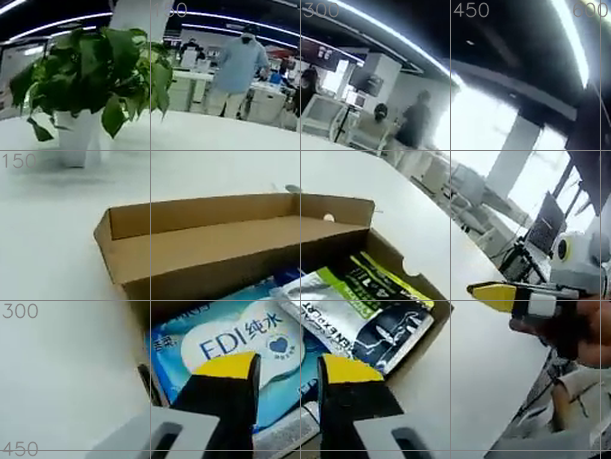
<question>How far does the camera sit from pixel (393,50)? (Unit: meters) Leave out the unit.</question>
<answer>4.109</answer>
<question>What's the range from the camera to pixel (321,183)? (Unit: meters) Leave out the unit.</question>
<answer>0.637</answer>
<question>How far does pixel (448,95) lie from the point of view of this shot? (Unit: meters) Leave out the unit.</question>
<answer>4.037</answer>
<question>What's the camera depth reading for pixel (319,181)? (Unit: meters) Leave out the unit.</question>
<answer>0.644</answer>
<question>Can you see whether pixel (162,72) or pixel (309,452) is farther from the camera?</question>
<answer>pixel (162,72)</answer>
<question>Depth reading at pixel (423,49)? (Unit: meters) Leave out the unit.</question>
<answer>3.257</answer>
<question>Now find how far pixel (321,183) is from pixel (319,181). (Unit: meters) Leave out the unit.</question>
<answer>0.012</answer>
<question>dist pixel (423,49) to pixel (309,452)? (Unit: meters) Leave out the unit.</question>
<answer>5.043</answer>
